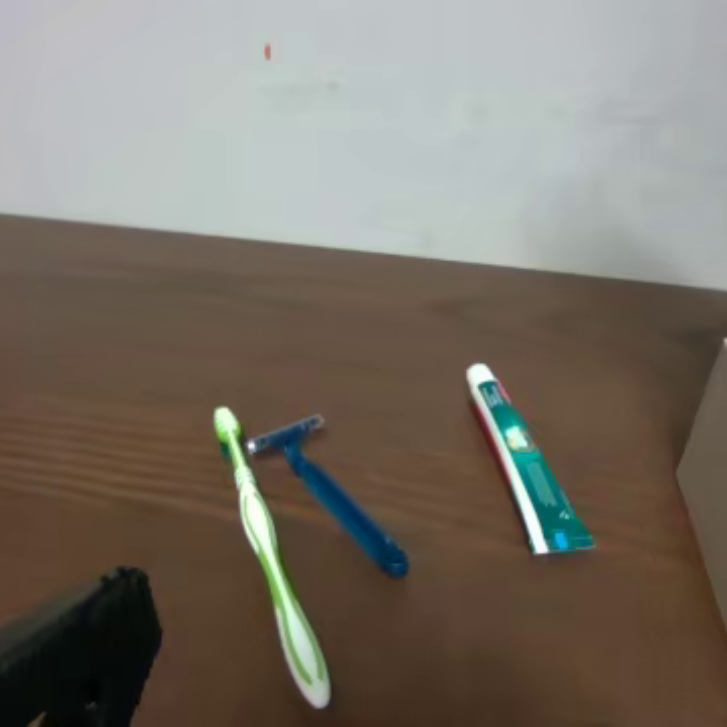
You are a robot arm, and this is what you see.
[request] Looking at the wrist feed, should the fingers be moved up or down to point at the toothbrush at 299,647? Answer in a sentence.
[reply] Shift down, then it points at the toothbrush at 299,647.
[request] how far are the fingertips from the toothpaste at 556,532? Tell me briefly.
[reply] About 24 centimetres straight-line.
[request] how far is the hand from the blue razor at 281,441 at the finger tips
Tell me briefly.
[reply] Looks like 29 centimetres.
[request] Does reaching the toothbrush at 299,647 mean moving the hand left or right? Tell me briefly.
[reply] Hmm, left.
